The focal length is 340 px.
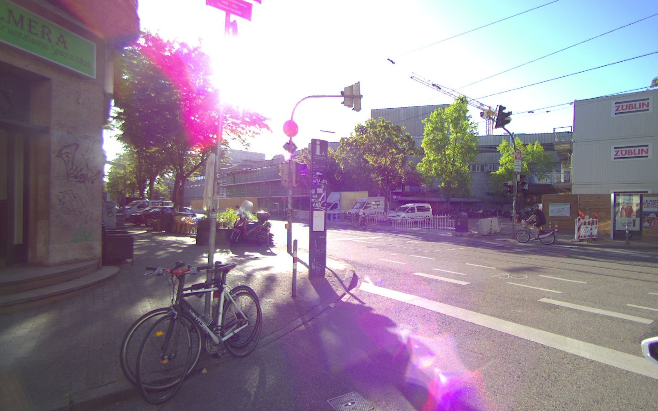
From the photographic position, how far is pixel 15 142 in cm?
557

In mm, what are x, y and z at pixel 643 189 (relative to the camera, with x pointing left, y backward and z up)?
(-19682, -21298, 1115)

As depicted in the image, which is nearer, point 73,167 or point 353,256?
point 73,167

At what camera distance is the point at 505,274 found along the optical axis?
7802 millimetres

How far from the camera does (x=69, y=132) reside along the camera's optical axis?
576 centimetres

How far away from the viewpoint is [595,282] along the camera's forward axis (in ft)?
23.0

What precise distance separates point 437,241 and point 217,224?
9.22 m

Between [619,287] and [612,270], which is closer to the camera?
[619,287]

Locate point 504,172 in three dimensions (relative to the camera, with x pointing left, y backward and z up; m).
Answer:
(-24.38, -47.48, 4.87)

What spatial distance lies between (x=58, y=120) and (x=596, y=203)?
26.8m

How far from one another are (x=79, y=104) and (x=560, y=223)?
26413mm

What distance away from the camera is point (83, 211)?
6026mm

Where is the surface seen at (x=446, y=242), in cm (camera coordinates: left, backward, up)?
(-500, -1464, -144)

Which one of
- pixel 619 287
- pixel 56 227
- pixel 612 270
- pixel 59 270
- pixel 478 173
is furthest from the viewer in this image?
pixel 478 173

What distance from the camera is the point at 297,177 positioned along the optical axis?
37.7 feet

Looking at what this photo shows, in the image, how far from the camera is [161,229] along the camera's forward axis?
17575 millimetres

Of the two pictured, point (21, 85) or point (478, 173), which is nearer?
point (21, 85)

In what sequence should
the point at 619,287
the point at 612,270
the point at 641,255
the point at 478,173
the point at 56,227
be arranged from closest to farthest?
the point at 56,227
the point at 619,287
the point at 612,270
the point at 641,255
the point at 478,173

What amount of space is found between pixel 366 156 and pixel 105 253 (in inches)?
1282

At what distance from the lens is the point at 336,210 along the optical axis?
111 ft

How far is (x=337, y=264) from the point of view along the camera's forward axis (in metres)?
8.56

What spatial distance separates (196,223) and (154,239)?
1995 millimetres

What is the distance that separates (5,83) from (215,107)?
13.5 ft
